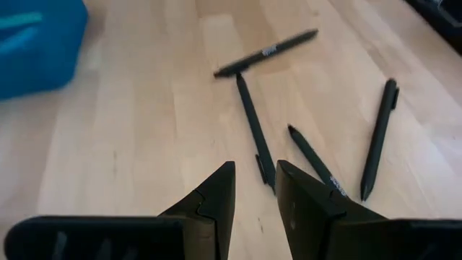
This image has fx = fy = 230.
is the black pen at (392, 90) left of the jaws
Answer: no
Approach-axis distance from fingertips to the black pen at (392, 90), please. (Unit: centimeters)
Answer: 14.5
